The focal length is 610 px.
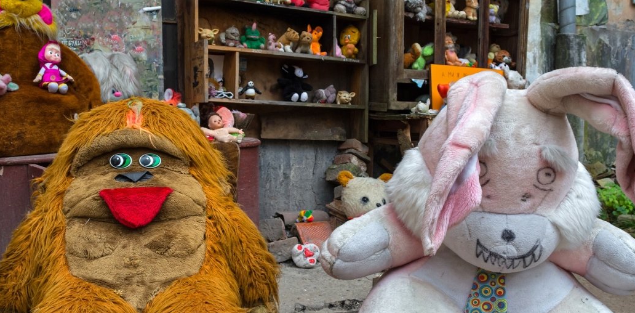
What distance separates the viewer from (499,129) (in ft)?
6.07

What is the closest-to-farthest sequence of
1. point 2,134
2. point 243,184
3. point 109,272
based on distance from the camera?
point 109,272
point 2,134
point 243,184

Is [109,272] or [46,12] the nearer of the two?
[109,272]

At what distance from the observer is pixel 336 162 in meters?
5.37

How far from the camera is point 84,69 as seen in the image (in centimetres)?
338

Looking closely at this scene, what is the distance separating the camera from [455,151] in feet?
5.05

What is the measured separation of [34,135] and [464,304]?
235cm

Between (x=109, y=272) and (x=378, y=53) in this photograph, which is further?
(x=378, y=53)

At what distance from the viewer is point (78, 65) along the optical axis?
3374 millimetres

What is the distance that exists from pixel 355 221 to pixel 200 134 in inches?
26.7

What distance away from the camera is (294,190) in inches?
209

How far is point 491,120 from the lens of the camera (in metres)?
1.68

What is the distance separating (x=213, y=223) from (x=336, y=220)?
2.88 m

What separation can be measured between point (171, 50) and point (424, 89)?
2287mm

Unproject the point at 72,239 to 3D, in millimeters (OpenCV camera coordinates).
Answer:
(-783, 265, 1951)

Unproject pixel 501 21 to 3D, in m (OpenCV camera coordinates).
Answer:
(1.87, -1.37, 6.22)

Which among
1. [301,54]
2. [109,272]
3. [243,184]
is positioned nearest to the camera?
[109,272]

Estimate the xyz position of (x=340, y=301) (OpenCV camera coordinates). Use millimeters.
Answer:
(134, 840, 3532)

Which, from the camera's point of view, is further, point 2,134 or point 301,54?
point 301,54

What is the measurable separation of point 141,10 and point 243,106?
1.19 meters

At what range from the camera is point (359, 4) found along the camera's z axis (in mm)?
5294

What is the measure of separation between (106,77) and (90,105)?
0.95 feet

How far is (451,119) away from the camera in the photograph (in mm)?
1766
